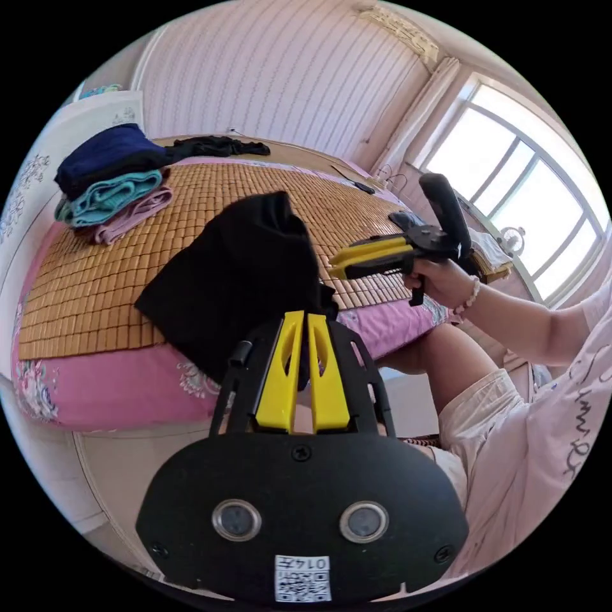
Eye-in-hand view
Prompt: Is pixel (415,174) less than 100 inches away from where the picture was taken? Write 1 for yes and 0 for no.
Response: 1

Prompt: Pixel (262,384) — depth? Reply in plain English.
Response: About 2.9 inches from the camera.

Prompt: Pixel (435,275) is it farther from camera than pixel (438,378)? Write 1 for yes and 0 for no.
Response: 0

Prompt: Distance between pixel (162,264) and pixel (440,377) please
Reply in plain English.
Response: ~28.9 inches

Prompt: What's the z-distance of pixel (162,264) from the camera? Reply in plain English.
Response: About 10.7 inches from the camera.

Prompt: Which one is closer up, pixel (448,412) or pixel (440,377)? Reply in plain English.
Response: pixel (448,412)

